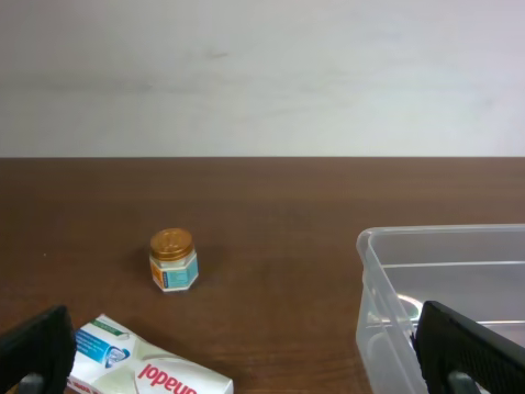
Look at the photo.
The horizontal direction the white toothpaste box at pixel (123, 366) must move in the image to reach the container at pixel (512, 273) is right.
Sideways direction for the jar to reach alignment with the gripper, in image terms: right.
Gripper direction (vertical, image) to get closer to the white toothpaste box at pixel (123, 366): down.
The way the container at pixel (512, 273) must go, vertically in the frame, to land at the white toothpaste box at pixel (123, 366) is down.
In this shot, the vertical image direction of the white toothpaste box at pixel (123, 366) with respect to the jar is down.
